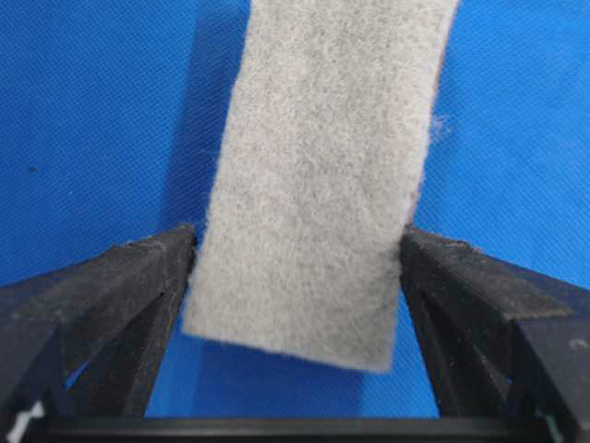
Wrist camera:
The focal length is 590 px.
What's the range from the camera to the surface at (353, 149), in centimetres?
14
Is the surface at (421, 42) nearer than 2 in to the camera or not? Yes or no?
No
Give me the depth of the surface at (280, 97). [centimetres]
14
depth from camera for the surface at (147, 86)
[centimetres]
19
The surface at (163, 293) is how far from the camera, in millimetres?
143
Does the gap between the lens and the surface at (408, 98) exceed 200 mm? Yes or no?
No
